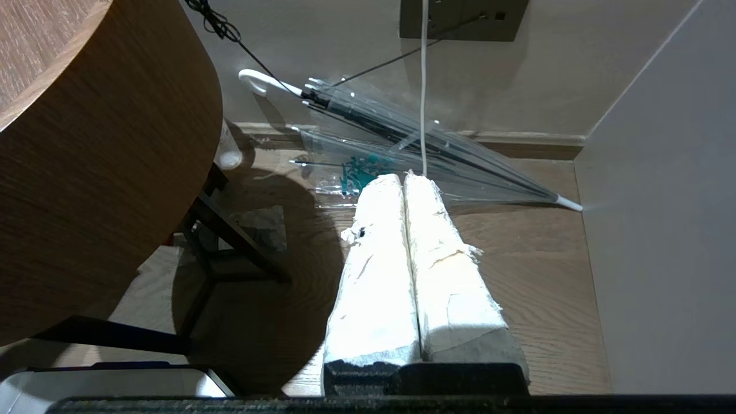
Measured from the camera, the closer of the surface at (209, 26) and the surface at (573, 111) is the surface at (209, 26).
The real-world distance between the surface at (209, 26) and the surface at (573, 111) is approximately 0.651 meters.
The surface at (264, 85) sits 0.672 meters from the camera.
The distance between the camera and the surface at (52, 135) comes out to 0.198 meters.
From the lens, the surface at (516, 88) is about 0.649 meters away.
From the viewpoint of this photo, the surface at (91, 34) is 0.200 meters away.
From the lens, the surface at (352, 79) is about 0.653 meters away.
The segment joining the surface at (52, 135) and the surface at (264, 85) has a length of 0.510 meters.
